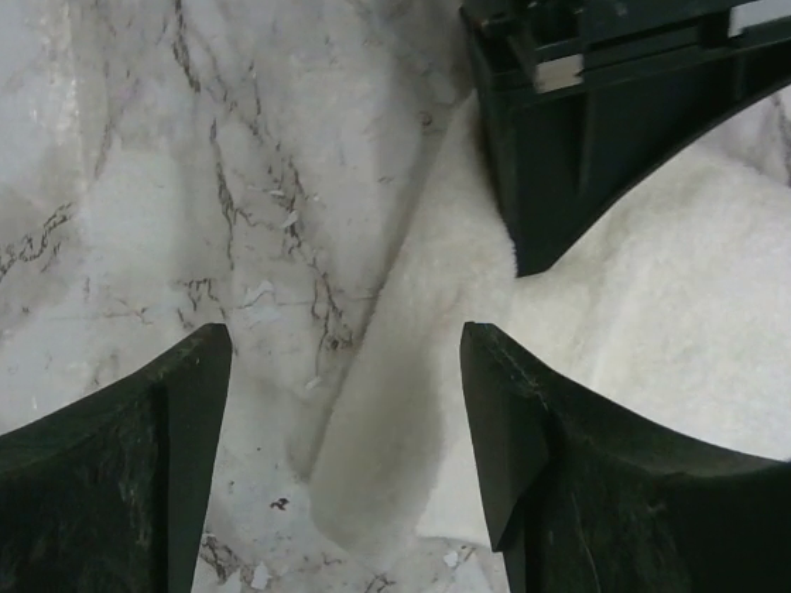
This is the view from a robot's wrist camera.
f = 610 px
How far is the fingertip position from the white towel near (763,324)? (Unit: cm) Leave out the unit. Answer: 17.7
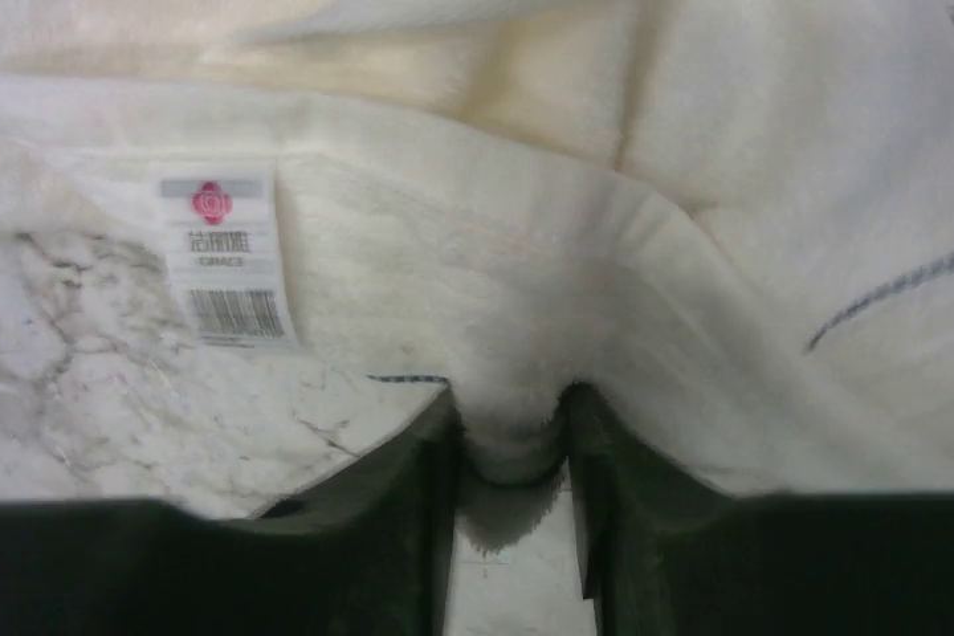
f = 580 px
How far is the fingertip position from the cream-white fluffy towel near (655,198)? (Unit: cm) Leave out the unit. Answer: 6.0
